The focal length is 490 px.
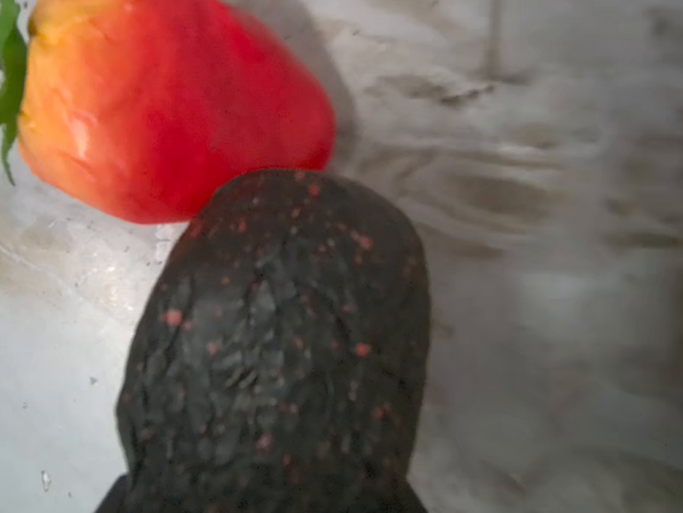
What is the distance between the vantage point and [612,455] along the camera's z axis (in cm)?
14.6

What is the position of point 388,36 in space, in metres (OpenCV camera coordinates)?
(0.012, -0.056, 0.134)

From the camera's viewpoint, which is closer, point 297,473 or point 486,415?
point 297,473

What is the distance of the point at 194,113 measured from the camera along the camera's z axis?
93 millimetres

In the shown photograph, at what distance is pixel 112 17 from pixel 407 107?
79 mm

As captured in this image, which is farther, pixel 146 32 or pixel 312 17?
pixel 312 17

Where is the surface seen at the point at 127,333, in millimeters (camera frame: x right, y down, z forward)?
(-63, 21, 138)

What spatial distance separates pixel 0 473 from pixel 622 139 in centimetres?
19.8

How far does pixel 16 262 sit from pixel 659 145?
0.591 feet

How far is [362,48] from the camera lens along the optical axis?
0.440 ft

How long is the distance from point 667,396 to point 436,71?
0.098m

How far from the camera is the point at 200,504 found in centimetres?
6.8

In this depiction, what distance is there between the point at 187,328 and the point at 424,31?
103 mm

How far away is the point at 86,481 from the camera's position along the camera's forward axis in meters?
0.141

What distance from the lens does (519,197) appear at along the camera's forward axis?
13.9 cm

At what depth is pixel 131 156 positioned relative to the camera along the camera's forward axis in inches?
3.47

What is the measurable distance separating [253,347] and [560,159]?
104mm

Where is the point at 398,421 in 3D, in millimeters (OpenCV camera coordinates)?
(7, 22, 75)

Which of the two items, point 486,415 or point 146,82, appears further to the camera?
point 486,415

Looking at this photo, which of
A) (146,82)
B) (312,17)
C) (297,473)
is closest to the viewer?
(297,473)

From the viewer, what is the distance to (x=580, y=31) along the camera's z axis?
5.36 inches

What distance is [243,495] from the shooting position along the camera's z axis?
2.66 inches

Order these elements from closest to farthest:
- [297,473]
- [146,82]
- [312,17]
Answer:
[297,473]
[146,82]
[312,17]
